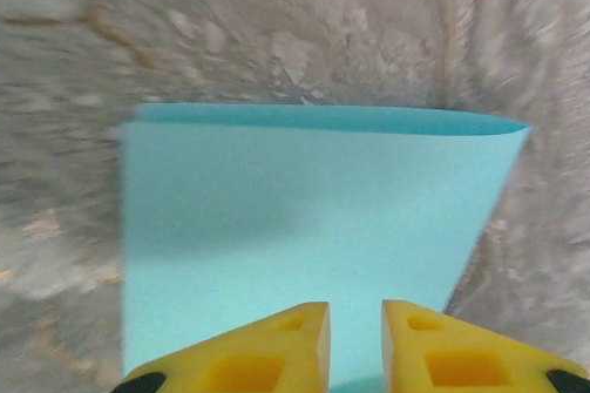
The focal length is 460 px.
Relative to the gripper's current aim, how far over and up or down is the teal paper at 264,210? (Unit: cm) 2.0 centimeters to the left and 1.5 centimeters up
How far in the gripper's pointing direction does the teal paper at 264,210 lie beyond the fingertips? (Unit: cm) 1.9 centimeters
